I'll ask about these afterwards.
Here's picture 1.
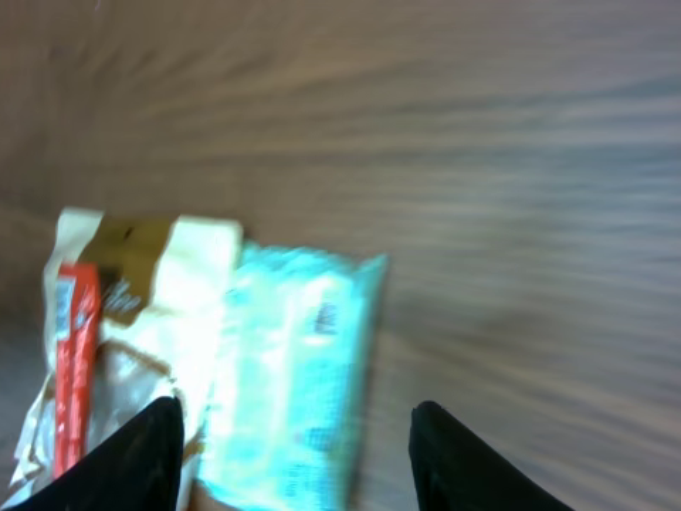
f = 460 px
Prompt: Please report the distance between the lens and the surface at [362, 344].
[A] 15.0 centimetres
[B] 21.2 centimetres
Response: B

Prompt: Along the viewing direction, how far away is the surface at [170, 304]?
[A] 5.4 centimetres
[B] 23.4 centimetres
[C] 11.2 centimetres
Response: B

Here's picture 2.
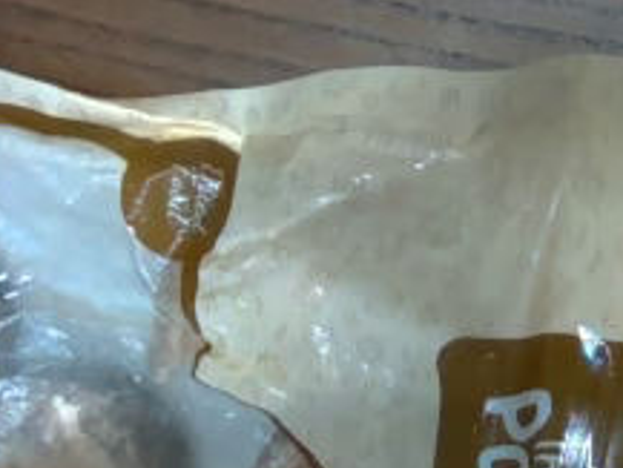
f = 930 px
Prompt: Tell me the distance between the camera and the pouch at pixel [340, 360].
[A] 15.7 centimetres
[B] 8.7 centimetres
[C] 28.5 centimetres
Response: A

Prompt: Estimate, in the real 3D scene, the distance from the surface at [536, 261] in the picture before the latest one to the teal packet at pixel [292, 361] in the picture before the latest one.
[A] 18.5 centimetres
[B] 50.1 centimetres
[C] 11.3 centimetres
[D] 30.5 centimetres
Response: C

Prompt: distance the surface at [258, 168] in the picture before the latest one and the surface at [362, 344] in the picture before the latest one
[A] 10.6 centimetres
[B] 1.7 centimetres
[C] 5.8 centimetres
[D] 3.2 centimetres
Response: A

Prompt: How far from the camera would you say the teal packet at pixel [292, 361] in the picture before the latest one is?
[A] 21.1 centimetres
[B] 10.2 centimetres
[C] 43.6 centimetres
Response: A

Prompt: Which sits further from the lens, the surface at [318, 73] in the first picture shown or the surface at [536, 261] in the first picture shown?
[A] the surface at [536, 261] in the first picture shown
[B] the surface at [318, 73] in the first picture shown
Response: B

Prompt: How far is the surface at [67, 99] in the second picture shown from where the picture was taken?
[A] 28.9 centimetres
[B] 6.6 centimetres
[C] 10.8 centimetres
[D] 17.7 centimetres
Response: D

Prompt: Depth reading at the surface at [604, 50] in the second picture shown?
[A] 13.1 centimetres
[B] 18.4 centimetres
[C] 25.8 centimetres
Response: B

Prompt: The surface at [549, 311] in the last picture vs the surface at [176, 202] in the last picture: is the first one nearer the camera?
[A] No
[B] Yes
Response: B

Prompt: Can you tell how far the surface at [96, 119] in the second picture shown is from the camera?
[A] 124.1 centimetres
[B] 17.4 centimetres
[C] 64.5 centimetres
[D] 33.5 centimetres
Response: B

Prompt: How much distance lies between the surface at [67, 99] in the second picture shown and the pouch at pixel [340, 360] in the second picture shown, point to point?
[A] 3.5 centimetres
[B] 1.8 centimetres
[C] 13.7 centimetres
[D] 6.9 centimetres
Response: D

